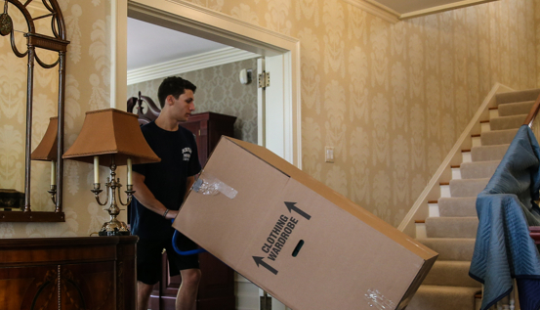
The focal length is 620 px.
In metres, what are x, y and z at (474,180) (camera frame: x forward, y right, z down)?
(5.49, 1.79, 0.23)

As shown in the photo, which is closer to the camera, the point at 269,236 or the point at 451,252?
the point at 269,236

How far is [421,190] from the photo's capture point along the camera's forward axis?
5357 millimetres

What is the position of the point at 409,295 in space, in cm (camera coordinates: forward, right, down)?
(237, 54, 54)

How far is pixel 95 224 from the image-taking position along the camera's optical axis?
2719 millimetres

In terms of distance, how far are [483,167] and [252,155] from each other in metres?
3.78

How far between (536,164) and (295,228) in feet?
7.54

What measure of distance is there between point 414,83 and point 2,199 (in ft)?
12.4

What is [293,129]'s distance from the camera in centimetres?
390

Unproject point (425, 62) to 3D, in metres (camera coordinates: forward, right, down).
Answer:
(5.49, 1.36, -0.81)

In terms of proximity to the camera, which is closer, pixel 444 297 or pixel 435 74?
pixel 444 297

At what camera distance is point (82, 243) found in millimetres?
2164

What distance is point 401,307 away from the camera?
239cm

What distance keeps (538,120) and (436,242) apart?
1.15m

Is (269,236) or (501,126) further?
(501,126)

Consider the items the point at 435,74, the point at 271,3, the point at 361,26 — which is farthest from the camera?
the point at 435,74

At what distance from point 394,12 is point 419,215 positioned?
1.68 m

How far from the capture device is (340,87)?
14.5ft

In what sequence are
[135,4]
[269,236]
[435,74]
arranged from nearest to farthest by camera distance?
1. [269,236]
2. [135,4]
3. [435,74]

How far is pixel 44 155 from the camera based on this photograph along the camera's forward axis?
2.54 m

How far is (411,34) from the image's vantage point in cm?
532

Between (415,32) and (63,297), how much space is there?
414 centimetres

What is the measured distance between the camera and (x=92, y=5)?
111 inches
